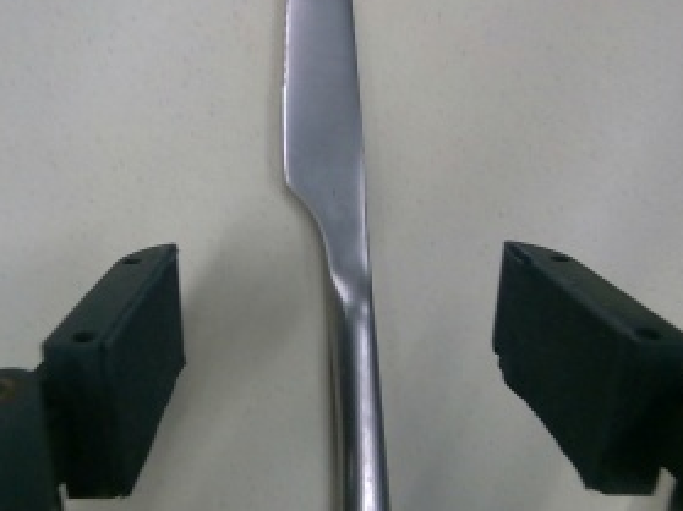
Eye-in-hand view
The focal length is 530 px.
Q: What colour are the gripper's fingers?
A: The gripper's fingers are black.
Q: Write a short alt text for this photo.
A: A metal table knife lies on a pale surface between two dark gripper fingers.
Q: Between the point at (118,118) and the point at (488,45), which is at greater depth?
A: The point at (488,45).
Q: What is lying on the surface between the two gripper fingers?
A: A metal knife.
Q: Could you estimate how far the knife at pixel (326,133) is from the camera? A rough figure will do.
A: 0.14 meters.
